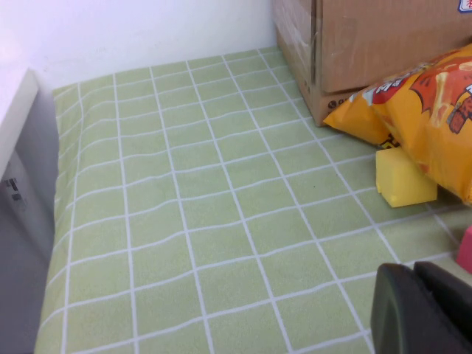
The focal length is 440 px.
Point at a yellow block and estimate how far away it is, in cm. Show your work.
Position in the image: (405, 176)
Edges: (400, 147), (409, 205)
Size in the image = √((409 - 400)² + (205 - 147)²) = 59 px
Actual size ≈ 4.7 cm
Depth = focal length · actual size / size in the image = 440 · 4.7 / 59 = 35.1 cm
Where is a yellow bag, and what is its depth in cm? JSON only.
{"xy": [428, 102], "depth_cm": 30.4}
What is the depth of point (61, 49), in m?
0.597
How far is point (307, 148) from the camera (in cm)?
44.2
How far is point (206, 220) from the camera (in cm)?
38.2
